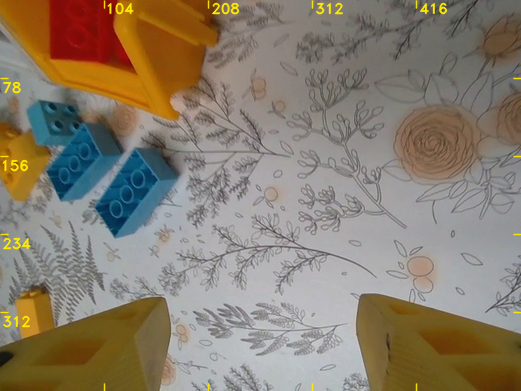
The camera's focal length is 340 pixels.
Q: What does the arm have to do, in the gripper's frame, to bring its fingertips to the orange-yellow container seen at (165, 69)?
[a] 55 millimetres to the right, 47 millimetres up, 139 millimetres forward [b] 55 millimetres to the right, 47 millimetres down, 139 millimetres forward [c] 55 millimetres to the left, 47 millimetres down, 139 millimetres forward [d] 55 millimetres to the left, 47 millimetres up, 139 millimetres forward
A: [d] 55 millimetres to the left, 47 millimetres up, 139 millimetres forward
